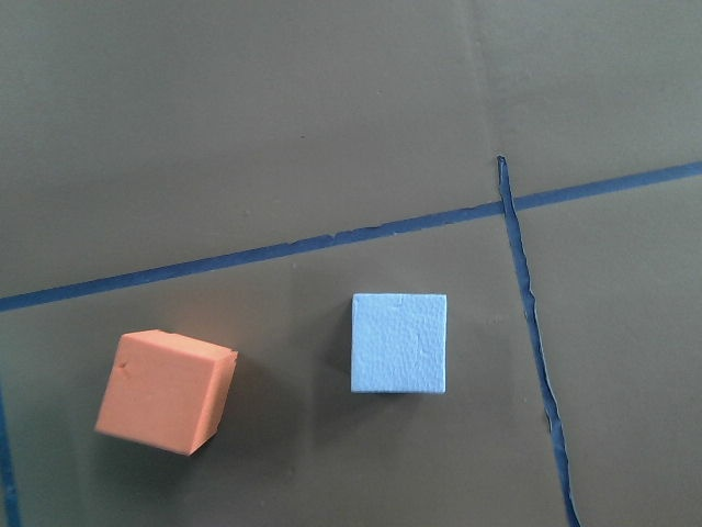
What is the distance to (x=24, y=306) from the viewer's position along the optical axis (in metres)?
0.381

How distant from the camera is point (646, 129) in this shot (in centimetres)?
39.2

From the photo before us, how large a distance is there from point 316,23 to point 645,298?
0.327 meters

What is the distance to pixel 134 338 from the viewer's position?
1.061 ft

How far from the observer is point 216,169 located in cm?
38.8

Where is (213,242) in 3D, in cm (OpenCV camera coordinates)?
(-10.4, -1.8, 38.4)

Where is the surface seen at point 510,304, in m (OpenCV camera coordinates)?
(0.120, 0.029, 0.384)

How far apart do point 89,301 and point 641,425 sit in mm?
422

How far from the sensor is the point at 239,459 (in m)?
0.376

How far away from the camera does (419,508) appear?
0.374m

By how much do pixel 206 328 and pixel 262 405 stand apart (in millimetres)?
71

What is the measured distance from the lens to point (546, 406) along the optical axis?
0.379 m

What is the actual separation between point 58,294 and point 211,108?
0.595 feet

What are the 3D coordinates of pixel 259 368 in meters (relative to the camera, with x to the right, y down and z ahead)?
(-0.068, 0.076, 0.379)

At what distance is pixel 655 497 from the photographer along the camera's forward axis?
0.376m

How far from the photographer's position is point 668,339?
38.3cm

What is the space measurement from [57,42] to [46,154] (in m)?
0.088

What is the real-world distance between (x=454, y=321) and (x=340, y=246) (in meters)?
0.102
